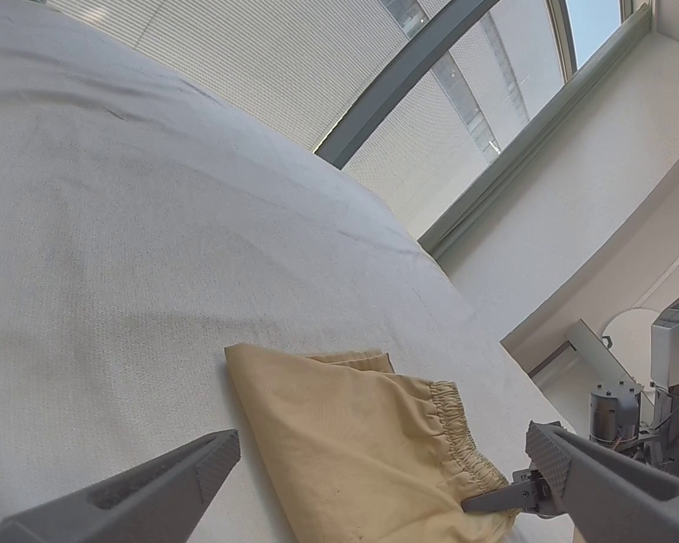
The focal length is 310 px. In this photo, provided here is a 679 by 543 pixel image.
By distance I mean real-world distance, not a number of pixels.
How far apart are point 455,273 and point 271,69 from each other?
5.361ft

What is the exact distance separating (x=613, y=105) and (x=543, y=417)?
218.2 centimetres

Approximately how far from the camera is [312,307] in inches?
15.30

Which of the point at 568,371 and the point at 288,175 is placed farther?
the point at 568,371

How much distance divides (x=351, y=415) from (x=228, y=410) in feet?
0.340

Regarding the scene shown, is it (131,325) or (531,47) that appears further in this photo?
(531,47)

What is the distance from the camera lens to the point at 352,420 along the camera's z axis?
24.7cm

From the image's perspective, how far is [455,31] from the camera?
1107 millimetres

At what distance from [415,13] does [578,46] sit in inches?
55.66

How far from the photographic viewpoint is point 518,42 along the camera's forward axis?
1.329 meters

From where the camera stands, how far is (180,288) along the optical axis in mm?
265

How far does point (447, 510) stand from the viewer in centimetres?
21.3

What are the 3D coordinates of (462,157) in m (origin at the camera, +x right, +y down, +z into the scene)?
(0.770, -0.738, 1.804)

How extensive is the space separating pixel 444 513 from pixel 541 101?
246.2cm

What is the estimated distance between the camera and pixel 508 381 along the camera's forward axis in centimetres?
71.0

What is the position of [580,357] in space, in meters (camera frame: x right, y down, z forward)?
(1.839, 0.660, 1.886)

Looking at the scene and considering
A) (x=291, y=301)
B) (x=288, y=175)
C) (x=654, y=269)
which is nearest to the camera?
(x=291, y=301)

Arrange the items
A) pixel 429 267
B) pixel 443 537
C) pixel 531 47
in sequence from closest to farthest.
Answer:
pixel 443 537, pixel 429 267, pixel 531 47

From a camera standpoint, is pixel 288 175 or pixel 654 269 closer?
pixel 288 175

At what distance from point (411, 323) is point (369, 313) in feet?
0.421

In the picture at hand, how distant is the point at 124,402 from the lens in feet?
0.535

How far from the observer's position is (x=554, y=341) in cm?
208.5

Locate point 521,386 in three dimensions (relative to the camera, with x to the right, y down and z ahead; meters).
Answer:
(0.526, 0.338, 0.772)
